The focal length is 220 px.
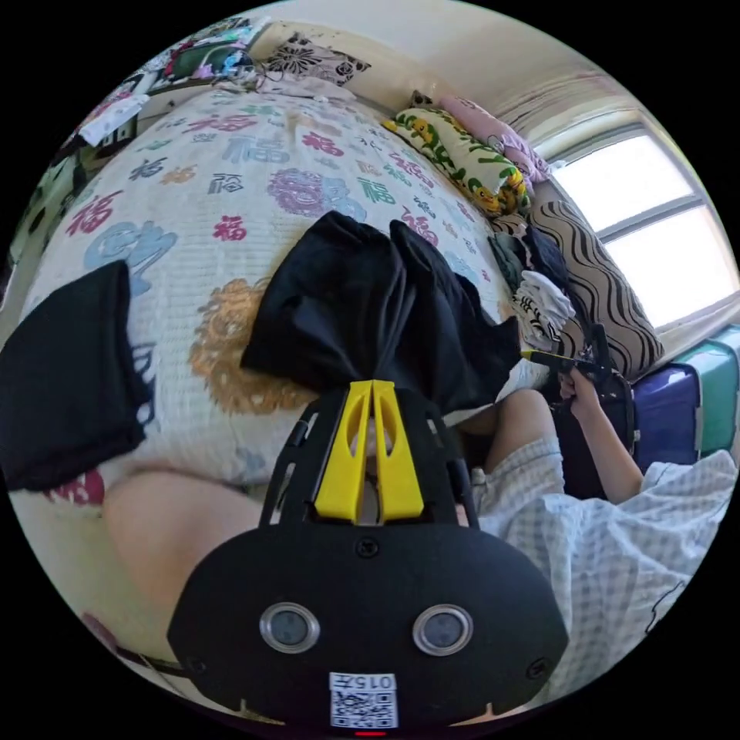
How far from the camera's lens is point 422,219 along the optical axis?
0.562 metres

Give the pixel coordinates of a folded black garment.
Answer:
(66,378)

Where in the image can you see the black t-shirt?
[361,308]

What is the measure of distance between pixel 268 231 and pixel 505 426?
74.0cm

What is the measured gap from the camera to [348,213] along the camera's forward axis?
39.4 cm

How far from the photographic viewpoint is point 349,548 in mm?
46

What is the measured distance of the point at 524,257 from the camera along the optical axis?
2.760ft

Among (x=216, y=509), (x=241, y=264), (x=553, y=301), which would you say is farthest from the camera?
(x=553, y=301)

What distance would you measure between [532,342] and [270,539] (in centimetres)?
109.0

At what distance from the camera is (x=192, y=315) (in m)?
0.211

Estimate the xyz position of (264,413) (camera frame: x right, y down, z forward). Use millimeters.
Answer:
(-130, 42, 239)

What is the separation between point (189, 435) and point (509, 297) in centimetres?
112.3

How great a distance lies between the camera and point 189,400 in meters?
0.188

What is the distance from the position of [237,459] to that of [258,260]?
28.3 cm

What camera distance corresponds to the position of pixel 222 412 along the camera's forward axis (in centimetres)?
21.0

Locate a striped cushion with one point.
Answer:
(600,284)

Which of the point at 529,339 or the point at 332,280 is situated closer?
the point at 332,280

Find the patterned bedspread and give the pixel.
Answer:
(231, 185)

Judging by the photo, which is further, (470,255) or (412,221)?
(470,255)

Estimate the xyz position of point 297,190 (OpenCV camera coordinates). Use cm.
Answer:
(-15.9, -39.3, 33.7)

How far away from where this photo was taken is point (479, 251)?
77.1cm
